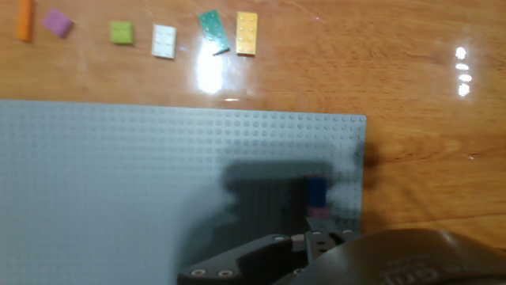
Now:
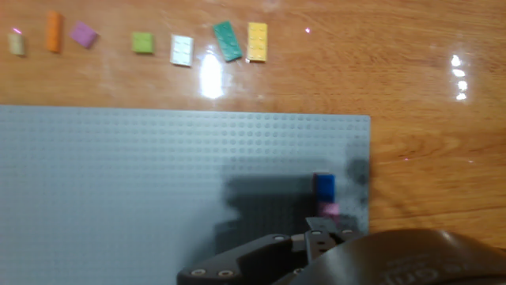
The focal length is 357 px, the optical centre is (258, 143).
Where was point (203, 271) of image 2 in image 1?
on the gripper
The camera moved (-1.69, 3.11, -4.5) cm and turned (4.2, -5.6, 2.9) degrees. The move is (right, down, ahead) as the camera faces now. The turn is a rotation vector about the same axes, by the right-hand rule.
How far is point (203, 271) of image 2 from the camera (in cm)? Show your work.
In image 1: it moves with the camera, so can't triangulate
Depth ≈ 10.4 cm
